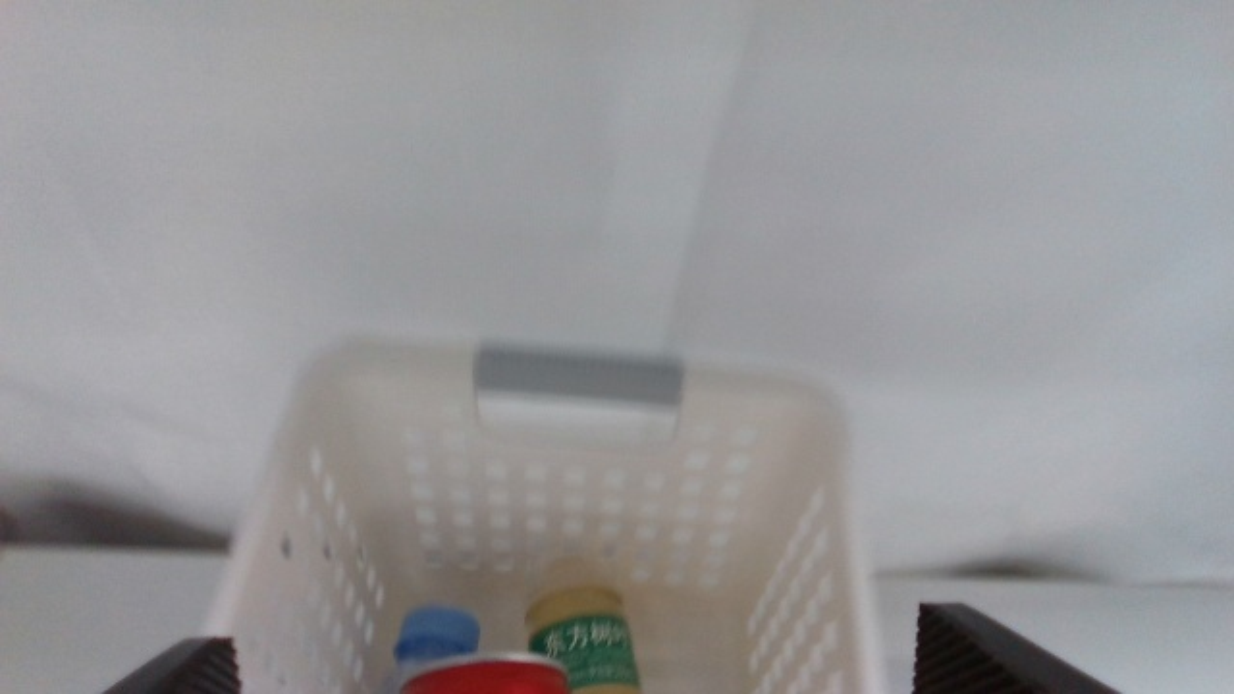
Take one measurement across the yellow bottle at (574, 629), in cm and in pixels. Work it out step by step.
Physical size ~ 4.0 cm
Edges: (531, 638), (626, 620)
Apparent size = sqrt((626 - 531)**2 + (638 - 620)**2) = 97 px
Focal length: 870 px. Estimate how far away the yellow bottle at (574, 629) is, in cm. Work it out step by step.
Distance from the camera = focal length * physical size / apparent size = 870 * 4.0 / 97 = 35.9 cm
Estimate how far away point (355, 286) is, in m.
0.28
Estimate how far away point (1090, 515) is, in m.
0.40
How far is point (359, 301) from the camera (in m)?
0.29
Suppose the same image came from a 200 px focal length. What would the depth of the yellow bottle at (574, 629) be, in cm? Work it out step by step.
Distance from the camera = focal length * physical size / apparent size = 200 * 4.0 / 97 = 8.2 cm
